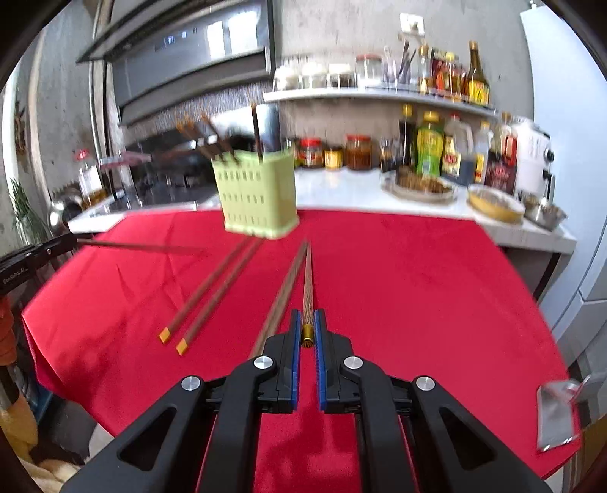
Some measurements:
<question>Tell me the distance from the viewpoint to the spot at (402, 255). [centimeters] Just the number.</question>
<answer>33.0</answer>
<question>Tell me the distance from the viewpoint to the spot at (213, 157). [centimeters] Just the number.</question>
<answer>36.7</answer>
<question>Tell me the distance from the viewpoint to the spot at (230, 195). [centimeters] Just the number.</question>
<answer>39.8</answer>
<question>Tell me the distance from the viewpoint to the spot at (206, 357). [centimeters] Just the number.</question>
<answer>20.7</answer>
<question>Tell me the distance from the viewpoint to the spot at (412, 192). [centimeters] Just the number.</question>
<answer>51.6</answer>
